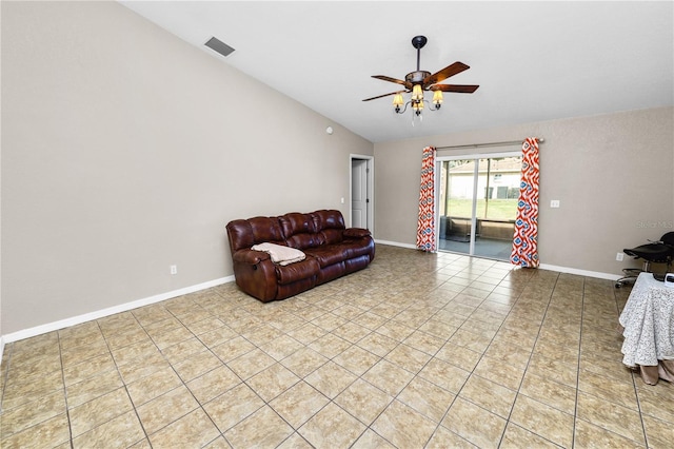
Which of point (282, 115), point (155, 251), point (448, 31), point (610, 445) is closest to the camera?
point (610, 445)

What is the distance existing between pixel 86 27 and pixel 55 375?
321 cm

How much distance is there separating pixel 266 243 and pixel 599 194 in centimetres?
487

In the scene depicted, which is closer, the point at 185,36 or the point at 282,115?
the point at 185,36

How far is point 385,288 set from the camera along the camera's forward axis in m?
3.81

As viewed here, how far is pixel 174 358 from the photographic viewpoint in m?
2.26

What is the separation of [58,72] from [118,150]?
0.80m

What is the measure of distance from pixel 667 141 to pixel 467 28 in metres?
3.27

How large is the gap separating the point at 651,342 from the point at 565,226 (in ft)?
9.57

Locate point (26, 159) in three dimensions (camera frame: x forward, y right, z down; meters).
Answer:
(2.52, -2.85, -0.59)

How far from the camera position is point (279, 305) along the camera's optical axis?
3279 millimetres

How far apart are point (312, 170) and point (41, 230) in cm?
364

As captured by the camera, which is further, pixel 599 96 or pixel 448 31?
pixel 599 96

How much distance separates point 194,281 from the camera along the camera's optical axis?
371 centimetres

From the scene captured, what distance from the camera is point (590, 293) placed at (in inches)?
140

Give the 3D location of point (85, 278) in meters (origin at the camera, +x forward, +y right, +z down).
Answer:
(2.89, -2.64, 0.57)

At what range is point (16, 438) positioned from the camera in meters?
1.54

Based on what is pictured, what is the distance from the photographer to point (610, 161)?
3930mm

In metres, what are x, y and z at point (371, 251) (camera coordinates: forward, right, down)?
(4.67, 0.58, 0.46)

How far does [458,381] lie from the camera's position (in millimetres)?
1973

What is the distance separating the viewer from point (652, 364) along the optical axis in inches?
75.5

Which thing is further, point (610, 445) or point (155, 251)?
point (155, 251)

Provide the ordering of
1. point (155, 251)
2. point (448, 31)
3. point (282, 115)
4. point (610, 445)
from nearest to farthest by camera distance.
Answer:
point (610, 445), point (448, 31), point (155, 251), point (282, 115)
